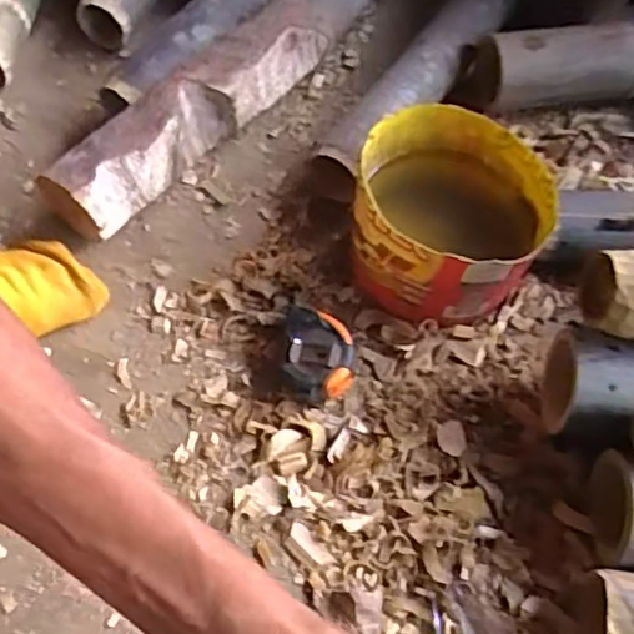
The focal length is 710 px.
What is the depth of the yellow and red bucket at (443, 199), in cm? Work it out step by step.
Edges: (451, 104), (451, 323)
Real size ≈ 17.7 cm
Size in pixels = 323 - 104 = 219 px
Distance from the camera = focal length × real size / size in pixels = 710 × 17.7 / 219 = 57.4 cm
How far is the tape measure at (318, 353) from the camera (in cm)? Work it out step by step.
Edges: (318, 310), (318, 402)
Real size ≈ 7.3 cm
Size in pixels = 402 - 310 = 92 px
Distance from the camera = focal length × real size / size in pixels = 710 × 7.3 / 92 = 56.3 cm
